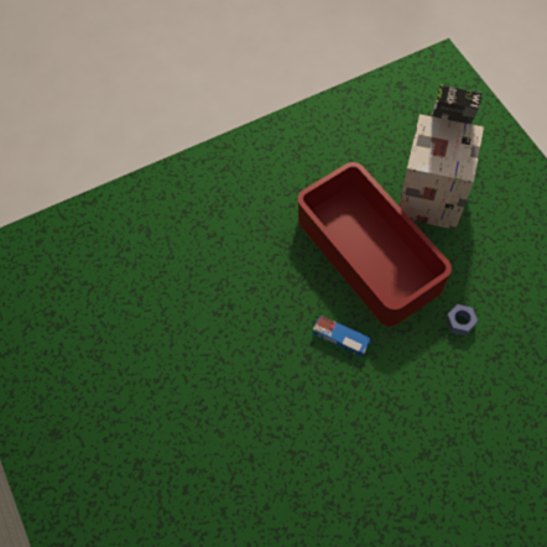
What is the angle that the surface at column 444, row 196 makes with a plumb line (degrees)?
0 deg
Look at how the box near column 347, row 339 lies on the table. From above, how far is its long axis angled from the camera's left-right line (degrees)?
28 deg
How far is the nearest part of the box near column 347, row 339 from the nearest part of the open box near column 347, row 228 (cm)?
2.9 centimetres
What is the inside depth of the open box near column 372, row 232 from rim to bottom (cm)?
4.7 centimetres
